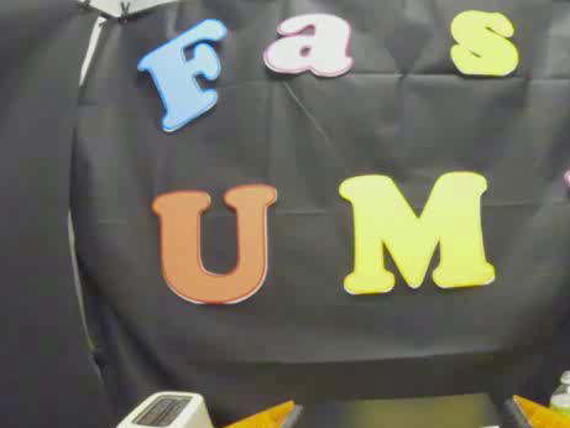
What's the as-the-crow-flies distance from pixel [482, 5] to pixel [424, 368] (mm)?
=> 1141 mm
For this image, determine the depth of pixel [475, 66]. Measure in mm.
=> 876 mm
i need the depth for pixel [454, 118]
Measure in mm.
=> 867 mm
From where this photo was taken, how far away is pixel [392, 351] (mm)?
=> 805 mm
